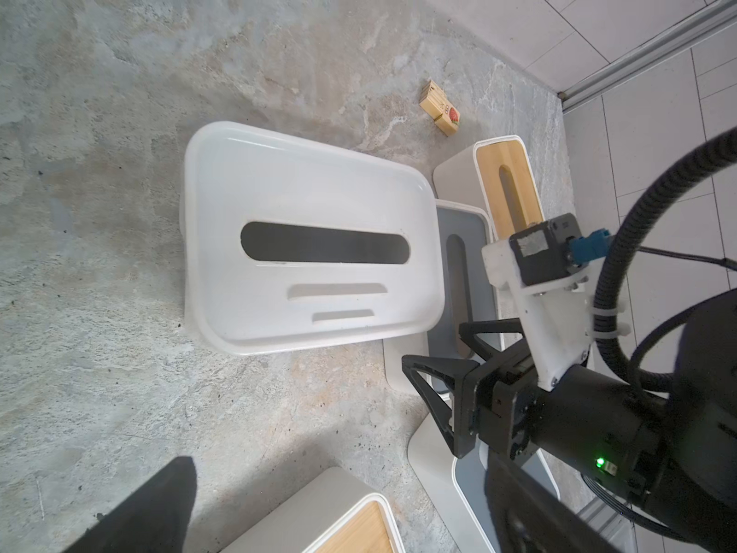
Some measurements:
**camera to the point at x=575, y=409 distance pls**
192 mm.

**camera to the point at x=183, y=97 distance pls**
238 mm.

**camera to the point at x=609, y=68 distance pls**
644 mm.

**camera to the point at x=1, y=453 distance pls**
151 mm.

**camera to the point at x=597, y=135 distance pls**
680 mm.

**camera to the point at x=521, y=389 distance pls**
193 mm.

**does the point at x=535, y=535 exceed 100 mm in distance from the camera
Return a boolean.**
False

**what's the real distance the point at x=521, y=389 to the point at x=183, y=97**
312 mm.

